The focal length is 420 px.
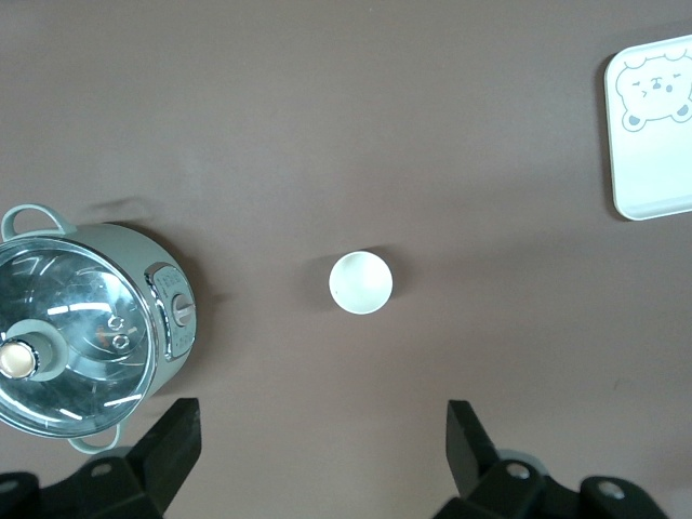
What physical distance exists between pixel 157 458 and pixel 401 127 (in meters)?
0.51

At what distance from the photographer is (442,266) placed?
1.926 feet

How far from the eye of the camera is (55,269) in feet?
1.78

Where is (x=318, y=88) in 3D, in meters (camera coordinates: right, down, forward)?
(-0.041, -0.232, 0.550)

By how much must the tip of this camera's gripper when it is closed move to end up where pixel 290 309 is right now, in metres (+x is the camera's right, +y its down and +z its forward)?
(-0.075, 0.003, 0.439)

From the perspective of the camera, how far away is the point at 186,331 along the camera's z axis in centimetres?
52.9

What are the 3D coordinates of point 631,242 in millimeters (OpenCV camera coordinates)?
(392, -30, 576)

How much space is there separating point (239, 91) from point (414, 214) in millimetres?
286

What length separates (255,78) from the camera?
550 mm

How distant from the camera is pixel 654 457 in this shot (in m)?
0.63

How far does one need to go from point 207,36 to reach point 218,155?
0.497 ft

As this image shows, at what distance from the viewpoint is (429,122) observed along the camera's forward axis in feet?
1.82

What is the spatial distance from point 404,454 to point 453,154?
0.45 metres

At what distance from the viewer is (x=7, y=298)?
0.52 metres

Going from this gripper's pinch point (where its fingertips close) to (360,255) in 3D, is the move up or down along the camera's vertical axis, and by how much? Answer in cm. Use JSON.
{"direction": "up", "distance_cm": 7.3}

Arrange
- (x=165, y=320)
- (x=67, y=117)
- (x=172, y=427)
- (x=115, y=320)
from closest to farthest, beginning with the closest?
(x=172, y=427) < (x=165, y=320) < (x=115, y=320) < (x=67, y=117)

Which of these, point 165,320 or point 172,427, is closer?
point 172,427

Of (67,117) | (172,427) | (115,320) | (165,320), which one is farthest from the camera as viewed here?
(67,117)

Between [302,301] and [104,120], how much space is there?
36.4 cm

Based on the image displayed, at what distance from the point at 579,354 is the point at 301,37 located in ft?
1.92

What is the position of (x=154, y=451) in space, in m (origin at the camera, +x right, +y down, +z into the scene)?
(-0.055, 0.053, 0.118)

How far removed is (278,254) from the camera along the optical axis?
590 millimetres

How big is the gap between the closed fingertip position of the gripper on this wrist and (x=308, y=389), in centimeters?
47.7

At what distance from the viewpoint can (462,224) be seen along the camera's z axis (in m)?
0.58

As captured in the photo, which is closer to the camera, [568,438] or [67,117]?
[67,117]

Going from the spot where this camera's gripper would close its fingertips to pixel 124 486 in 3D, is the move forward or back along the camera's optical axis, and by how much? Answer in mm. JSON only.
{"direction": "back", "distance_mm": 62}

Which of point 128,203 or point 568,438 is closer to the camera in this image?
point 128,203
